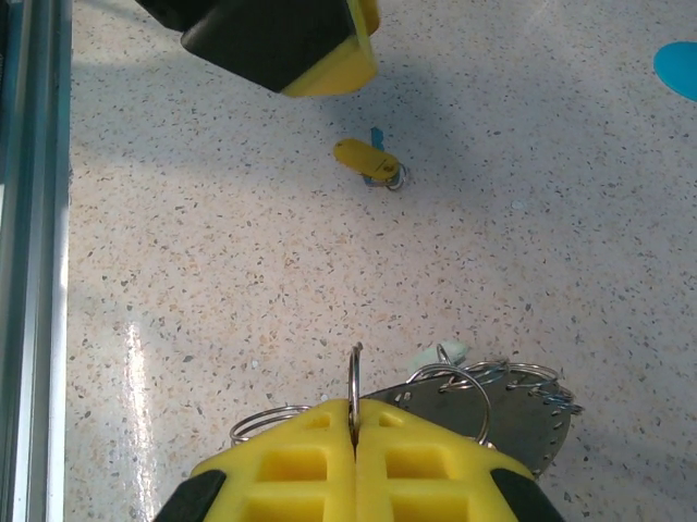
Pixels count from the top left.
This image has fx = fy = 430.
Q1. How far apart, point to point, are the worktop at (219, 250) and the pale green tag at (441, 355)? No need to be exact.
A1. Straight-line distance, the worktop at (219, 250) to the pale green tag at (441, 355): 14 centimetres.

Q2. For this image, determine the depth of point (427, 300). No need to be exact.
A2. The distance between the lens and point (427, 300) is 25 centimetres.

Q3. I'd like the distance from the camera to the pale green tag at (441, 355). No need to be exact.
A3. In camera coordinates, the pale green tag at (441, 355) has a depth of 23 centimetres.

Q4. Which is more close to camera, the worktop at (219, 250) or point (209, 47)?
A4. The nearer to the camera, of the worktop at (219, 250) and point (209, 47), is point (209, 47).

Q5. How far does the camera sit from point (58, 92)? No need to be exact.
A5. The camera is separated from point (58, 92) by 33 centimetres.

